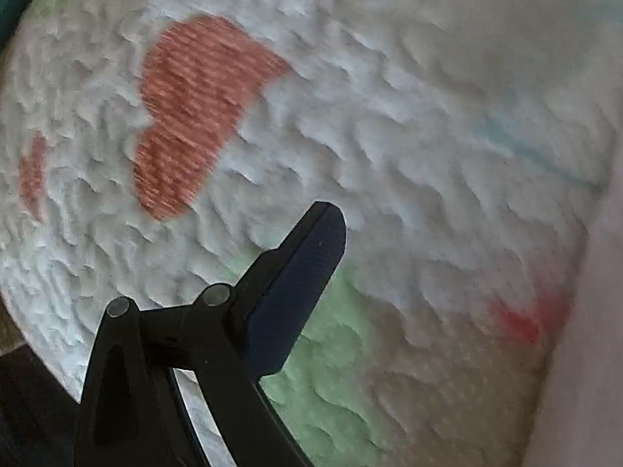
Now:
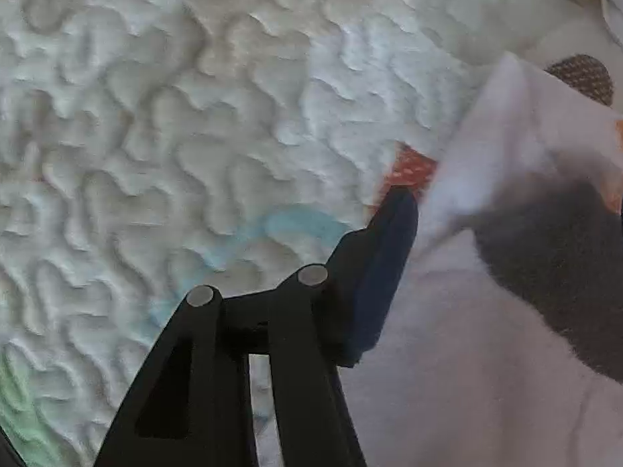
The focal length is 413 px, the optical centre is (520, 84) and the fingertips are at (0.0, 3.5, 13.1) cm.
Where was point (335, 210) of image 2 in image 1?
[619, 1]
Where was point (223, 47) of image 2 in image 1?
out of view
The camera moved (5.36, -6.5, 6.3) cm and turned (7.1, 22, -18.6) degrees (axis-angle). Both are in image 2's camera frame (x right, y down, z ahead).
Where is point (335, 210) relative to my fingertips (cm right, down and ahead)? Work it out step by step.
Match in image 1: (619, 1)
Lens distortion: too large to triangulate
Depth by eye ~ 15.3 cm
Right of the camera ~ -7.6 cm
Down from the camera ~ 5.2 cm
From the fingertips = (right, down, depth) - fingertips = (-7.6, 5.2, 15.3) - (0.0, 3.5, 13.1) = (-7.6, 1.7, 2.2) cm
Between the fingers? no
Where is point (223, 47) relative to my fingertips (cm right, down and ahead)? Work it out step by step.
Match in image 1: out of view, so can't triangulate
Depth by eye ~ 13.9 cm
Right of the camera ~ -12.3 cm
Down from the camera ~ -1.5 cm
From the fingertips = (right, down, depth) - fingertips = (-12.3, -1.5, 13.9) - (0.0, 3.5, 13.1) = (-12.3, -5.0, 0.8) cm
Between the fingers? no
